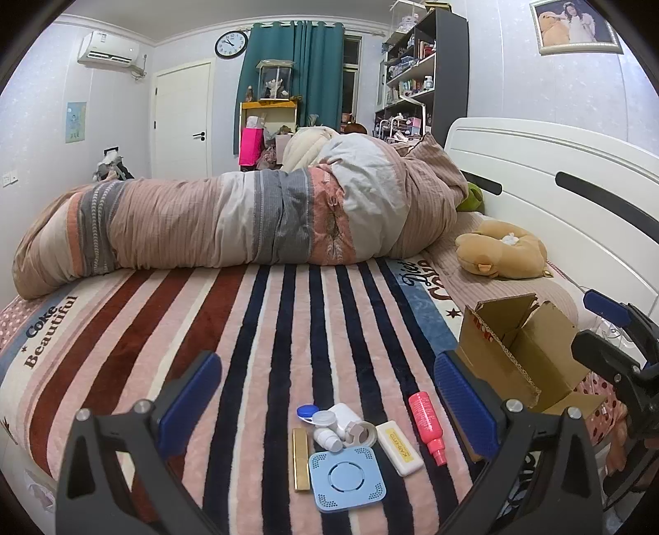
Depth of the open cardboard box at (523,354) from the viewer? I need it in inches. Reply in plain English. 12.3 inches.
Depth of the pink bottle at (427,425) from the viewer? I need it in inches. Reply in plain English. 11.2 inches.
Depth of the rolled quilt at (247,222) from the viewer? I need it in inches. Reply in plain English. 23.0 inches.
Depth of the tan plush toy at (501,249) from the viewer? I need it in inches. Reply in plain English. 20.8 inches.
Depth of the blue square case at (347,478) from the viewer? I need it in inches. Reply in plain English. 8.6 inches.
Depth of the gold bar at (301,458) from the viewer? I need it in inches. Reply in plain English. 10.1 inches.
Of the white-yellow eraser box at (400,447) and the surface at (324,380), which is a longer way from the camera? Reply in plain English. The surface at (324,380), I'd say.
